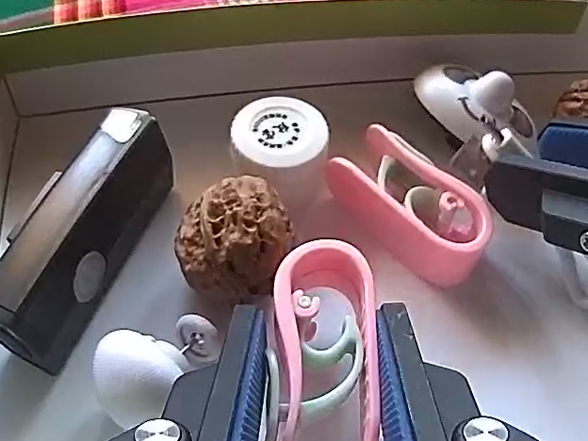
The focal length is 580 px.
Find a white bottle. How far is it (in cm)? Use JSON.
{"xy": [280, 142], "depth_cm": 15.3}
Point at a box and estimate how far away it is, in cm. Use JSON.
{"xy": [506, 364], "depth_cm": 13.8}
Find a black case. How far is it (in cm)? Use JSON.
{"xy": [77, 241], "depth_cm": 12.2}
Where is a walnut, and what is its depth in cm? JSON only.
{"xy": [235, 234], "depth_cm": 12.7}
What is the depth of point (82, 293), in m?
0.125
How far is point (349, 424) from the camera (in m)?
0.125
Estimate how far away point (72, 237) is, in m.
0.120
